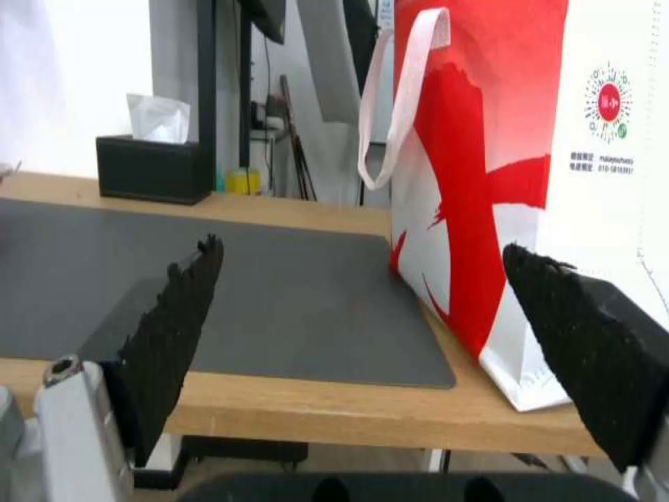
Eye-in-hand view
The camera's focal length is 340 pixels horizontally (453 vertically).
**Question:** Do you think the spot at pixel column 169, row 241 or the spot at pixel column 539, row 429 is closer to the camera?
A: the spot at pixel column 169, row 241
B: the spot at pixel column 539, row 429
**Answer:** B

**Question:** Quick one: depth of the spot at pixel column 523, row 33?
A: 44.1 cm
B: 25.1 cm
**Answer:** B

**Question:** For the log: distance between the spot at pixel column 169, row 241 and the spot at pixel column 580, row 69?
A: 52.9 cm
B: 31.6 cm
**Answer:** A

**Question:** Need the closer of the spot at pixel column 80, row 469 and the spot at pixel column 654, row 69 to the camera.
A: the spot at pixel column 80, row 469
B: the spot at pixel column 654, row 69
**Answer:** A

**Question:** From the camera, how far is the spot at pixel column 580, row 69?
A: 15.1 cm
B: 24.7 cm
C: 40.3 cm
**Answer:** B

